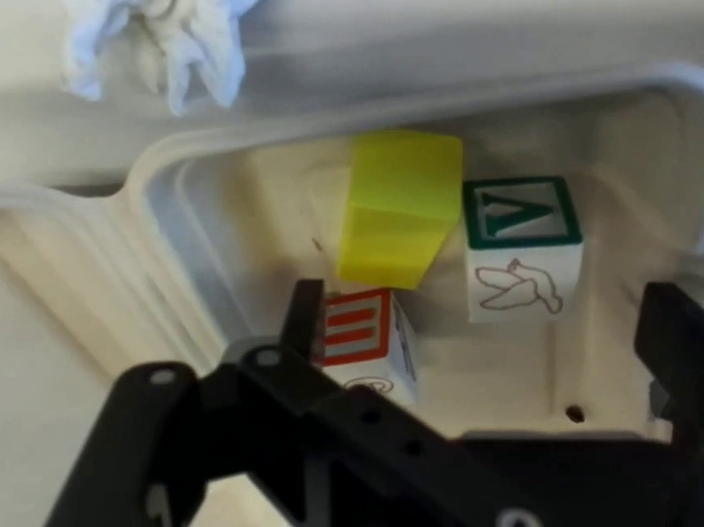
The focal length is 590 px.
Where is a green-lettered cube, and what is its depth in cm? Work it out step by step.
Position in the image: (525, 249)
Endpoints: (521, 178), (527, 315)
Span in the image = sqrt((527 - 521)^2 + (315 - 178)^2) = 137 px
Actual span: about 4.1 cm
Distance from the camera = focal length * actual span / span in the image = 590 * 4.1 / 137 = 17.7 cm
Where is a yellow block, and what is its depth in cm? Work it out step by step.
Position in the image: (400, 209)
Endpoints: (346, 202), (462, 217)
Span in the image = sqrt((462 - 346)^2 + (217 - 202)^2) = 117 px
Actual span: about 3.2 cm
Distance from the camera = focal length * actual span / span in the image = 590 * 3.2 / 117 = 16.1 cm
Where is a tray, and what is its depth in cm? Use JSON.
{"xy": [477, 385], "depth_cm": 25.5}
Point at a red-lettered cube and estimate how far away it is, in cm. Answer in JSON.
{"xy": [358, 337], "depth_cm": 19.7}
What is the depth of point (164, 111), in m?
0.166
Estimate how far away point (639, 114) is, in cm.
14.8
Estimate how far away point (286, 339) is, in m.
0.126
